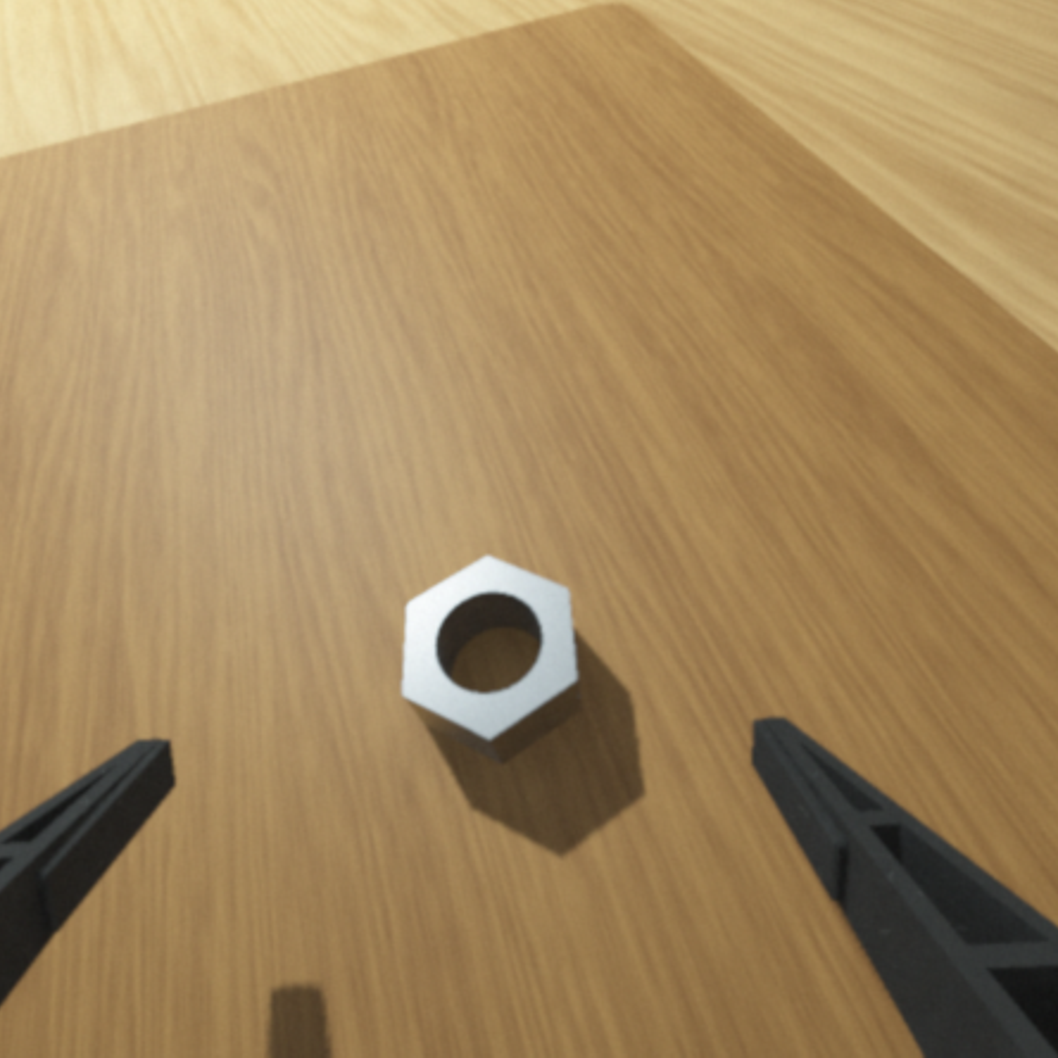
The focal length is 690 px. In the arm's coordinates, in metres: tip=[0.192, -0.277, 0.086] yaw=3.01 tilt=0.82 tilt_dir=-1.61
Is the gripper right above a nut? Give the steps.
Nut: pixel (476, 614)
Spot straight below the gripper: (488, 787)
Gap right in the image ≈ -0.001 m
Gap up in the image ≈ 0.032 m
Image right, in the arm's axes = (cos(yaw), sin(yaw)) = (cos(3.01), sin(3.01)) = (-0.991, 0.131)
Image up, in the arm's axes = (-sin(yaw), cos(yaw)) = (-0.131, -0.991)
Move = gap right × image right + gap up × image up = -0.001 × (-0.991, 0.131) + 0.032 × (-0.131, -0.991) = (-0.003, -0.032) m
Goal = tip + move = (0.192, -0.277) + (-0.003, -0.032) = (0.189, -0.309) m
Length of the move = √((-0.003)² + (-0.032)²) = 0.032 m
Lined up (within 0.02 m)? 0.032 ≥ 0.02, so no
